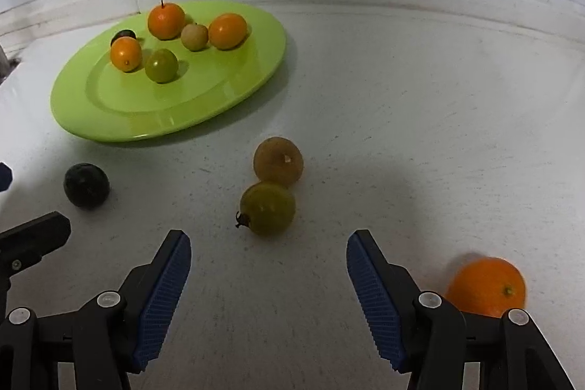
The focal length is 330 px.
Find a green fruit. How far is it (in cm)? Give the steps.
Position in the image: (268, 205)
Endpoints: (240, 202), (294, 216)
Size in pixels = √((294 - 240)² + (216 - 202)²) = 56 px
Physical size ≈ 2.7 cm
Distance = focal length × physical size / size in pixels = 330 × 2.7 / 56 = 15.9 cm
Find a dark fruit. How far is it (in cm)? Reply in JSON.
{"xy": [86, 184], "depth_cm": 17.3}
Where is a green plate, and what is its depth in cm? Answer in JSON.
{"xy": [101, 103], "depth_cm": 24.8}
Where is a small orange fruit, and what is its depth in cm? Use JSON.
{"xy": [227, 31], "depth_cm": 27.2}
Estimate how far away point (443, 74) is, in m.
0.257
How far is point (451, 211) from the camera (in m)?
0.167
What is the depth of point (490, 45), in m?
0.296
